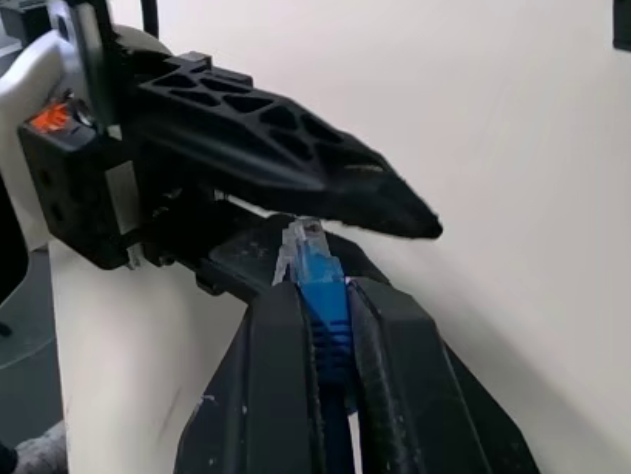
the point at (125, 403) vs the point at (127, 121), which is further away
the point at (125, 403)
Need to know how much deeper the point at (429, 286) is than the point at (312, 121). Give it in millimetres.
76 millimetres
Quick check: how far is the point at (514, 341) from the point at (125, 403)? Give it in millimetres.
135 millimetres
Roughly how far is the point at (429, 286) from the point at (312, 121) in the actual scene? Give it in millimetres.
94 millimetres
What depth does the camera see the point at (576, 426) at? Give it in millimetres.
161 millimetres
